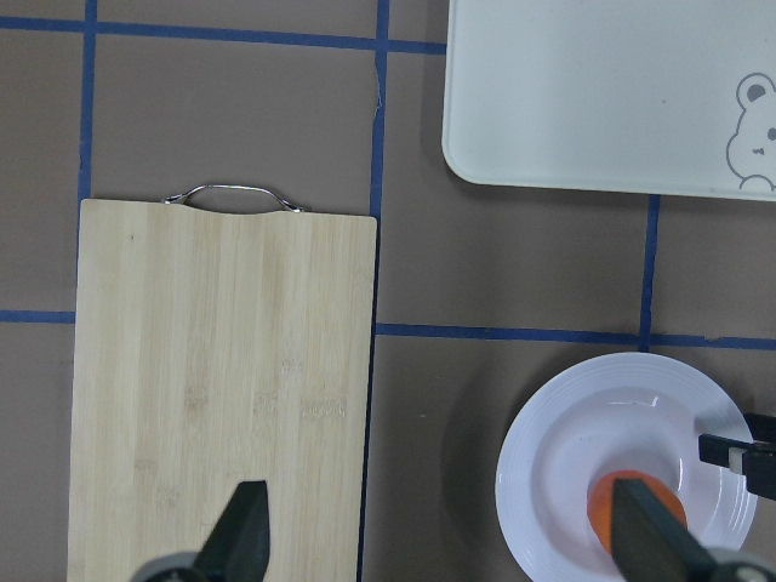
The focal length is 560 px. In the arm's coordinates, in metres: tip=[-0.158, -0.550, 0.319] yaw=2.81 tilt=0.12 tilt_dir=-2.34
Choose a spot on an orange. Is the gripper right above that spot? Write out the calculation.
Orange: at (602, 496)
Going straight down, the gripper lands at: (389, 359)
Offset right in the image ≈ 0.174 m
Offset up in the image ≈ -0.118 m
Image right, in the arm's axes = (cos(yaw), sin(yaw)) = (cos(2.81), sin(2.81)) = (-0.946, 0.326)
Image up, in the arm's axes = (-sin(yaw), cos(yaw)) = (-0.326, -0.946)
Move = offset right × image right + offset up × image up = 0.174 × (-0.946, 0.326) + (-0.118) × (-0.326, -0.946) = (-0.126, 0.168) m
Target = tip + move = (-0.158, -0.550) + (-0.126, 0.168) = (-0.284, -0.382) m
Distance to move = √((-0.126)² + 0.168²) = 0.210 m
Lined up (within 0.02 m)? 0.210 ≥ 0.02, so no
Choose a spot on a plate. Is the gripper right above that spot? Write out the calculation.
Plate: at (621, 411)
Going straight down, the gripper lands at: (389, 359)
Offset right in the image ≈ 0.197 m
Offset up in the image ≈ -0.051 m
Image right, in the arm's axes = (cos(yaw), sin(yaw)) = (cos(2.81), sin(2.81)) = (-0.946, 0.326)
Image up, in the arm's axes = (-sin(yaw), cos(yaw)) = (-0.326, -0.946)
Move = offset right × image right + offset up × image up = 0.197 × (-0.946, 0.326) + (-0.051) × (-0.326, -0.946) = (-0.170, 0.112) m
Target = tip + move = (-0.158, -0.550) + (-0.170, 0.112) = (-0.328, -0.438) m
Distance to move = √((-0.170)² + 0.112²) = 0.204 m
Lined up (within 0.02 m)? 0.204 ≥ 0.02, so no
